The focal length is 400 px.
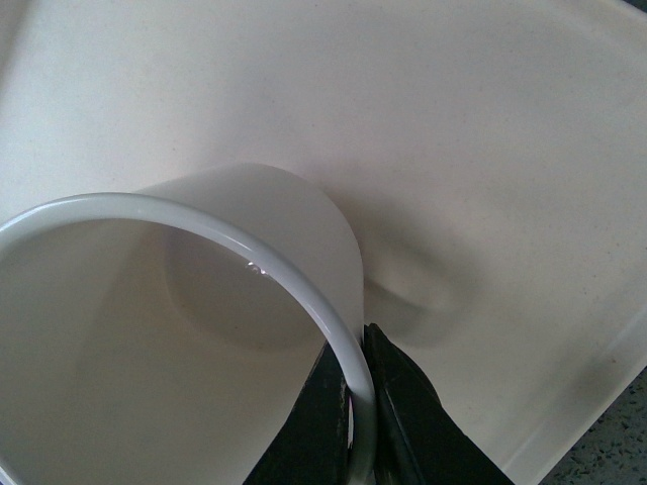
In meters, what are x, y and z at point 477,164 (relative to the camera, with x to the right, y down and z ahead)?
(0.058, -0.031, 0.151)

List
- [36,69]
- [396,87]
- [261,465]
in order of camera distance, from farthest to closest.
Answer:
[36,69] > [396,87] > [261,465]

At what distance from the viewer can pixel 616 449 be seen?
15.9cm

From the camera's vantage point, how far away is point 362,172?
0.519 ft

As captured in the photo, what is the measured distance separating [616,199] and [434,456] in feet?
0.437

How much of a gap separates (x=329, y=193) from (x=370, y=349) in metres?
0.087

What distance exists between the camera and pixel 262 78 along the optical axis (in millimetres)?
159

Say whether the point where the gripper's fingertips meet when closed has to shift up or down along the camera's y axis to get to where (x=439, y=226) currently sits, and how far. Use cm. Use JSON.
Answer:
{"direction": "up", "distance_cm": 3.0}

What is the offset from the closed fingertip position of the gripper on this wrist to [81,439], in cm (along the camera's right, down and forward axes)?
(-6.9, 2.6, 0.1)

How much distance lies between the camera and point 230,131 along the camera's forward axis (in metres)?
0.164

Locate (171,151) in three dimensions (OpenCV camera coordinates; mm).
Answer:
(-64, -41, 169)

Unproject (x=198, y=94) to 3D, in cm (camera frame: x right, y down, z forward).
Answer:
(-5.1, -6.3, 16.4)

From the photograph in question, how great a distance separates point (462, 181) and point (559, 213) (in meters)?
0.038

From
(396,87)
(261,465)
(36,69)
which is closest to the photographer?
(261,465)

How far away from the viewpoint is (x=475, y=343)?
0.160m

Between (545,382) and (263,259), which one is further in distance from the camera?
(545,382)

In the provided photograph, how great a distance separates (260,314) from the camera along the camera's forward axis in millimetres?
167

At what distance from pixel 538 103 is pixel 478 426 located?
0.129 meters

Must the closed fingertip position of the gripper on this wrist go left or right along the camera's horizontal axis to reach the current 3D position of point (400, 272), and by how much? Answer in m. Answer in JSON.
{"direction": "right", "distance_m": 0.023}

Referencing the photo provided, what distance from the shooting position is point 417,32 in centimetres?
14.9

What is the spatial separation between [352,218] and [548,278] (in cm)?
7.8

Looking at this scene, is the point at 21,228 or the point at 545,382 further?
the point at 545,382

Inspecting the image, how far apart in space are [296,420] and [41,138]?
0.182m

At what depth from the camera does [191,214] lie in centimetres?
6.5

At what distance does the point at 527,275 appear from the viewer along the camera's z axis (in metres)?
0.154

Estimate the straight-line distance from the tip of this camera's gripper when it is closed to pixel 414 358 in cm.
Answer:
7.4

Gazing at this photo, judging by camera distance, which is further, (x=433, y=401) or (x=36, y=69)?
(x=36, y=69)
